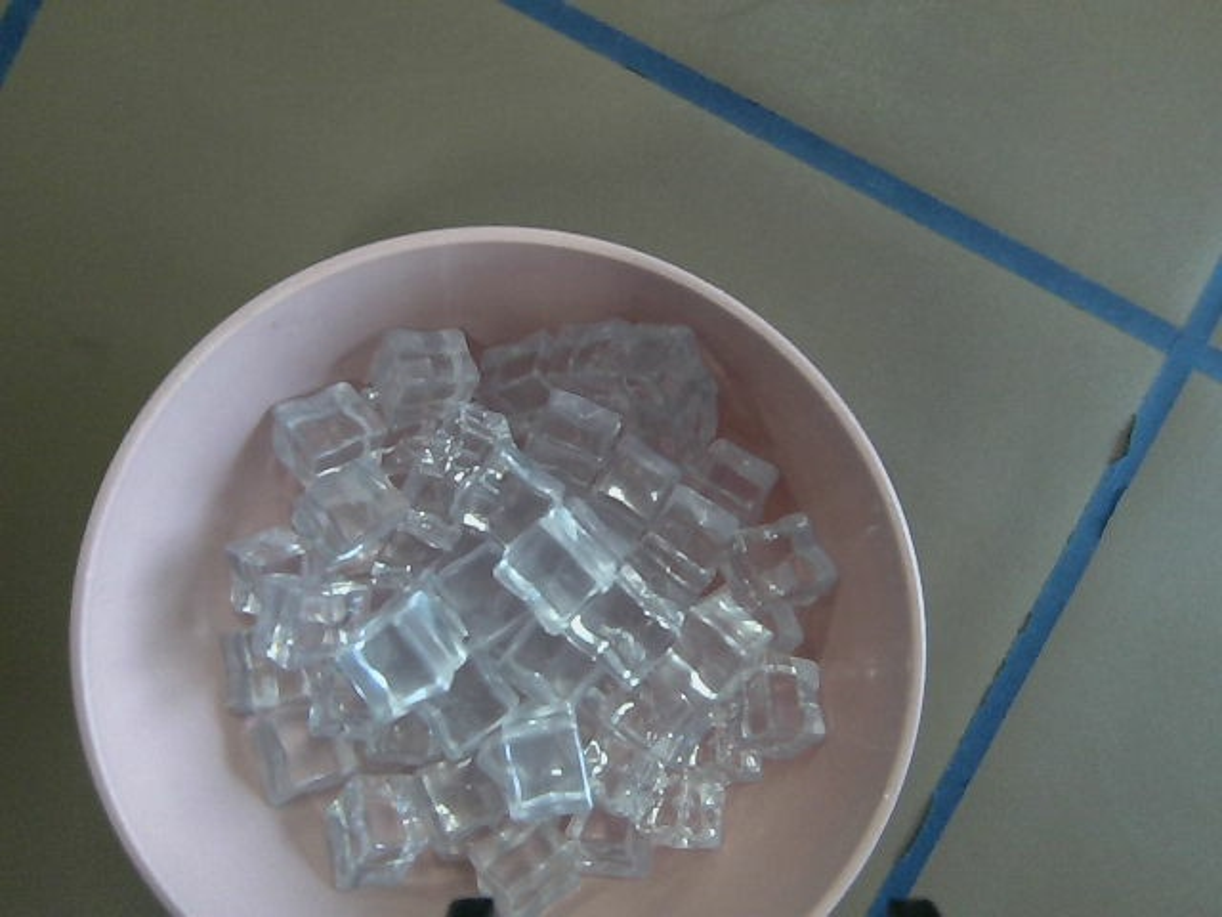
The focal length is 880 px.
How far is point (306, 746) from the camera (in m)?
0.25
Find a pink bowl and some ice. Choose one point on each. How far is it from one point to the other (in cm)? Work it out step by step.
Pink bowl: pixel (193, 478), depth ≈ 23.3 cm
Ice: pixel (329, 428), depth ≈ 25.2 cm
Offset across the image ≈ 3.3 cm
Depth offset = 25.2 − 23.3 = 1.9 cm
Total distance = √(offset across the image² + depth offset²) = √(3.3² + 1.9²) = 3.8 cm
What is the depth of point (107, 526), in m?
0.21
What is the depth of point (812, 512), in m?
0.25
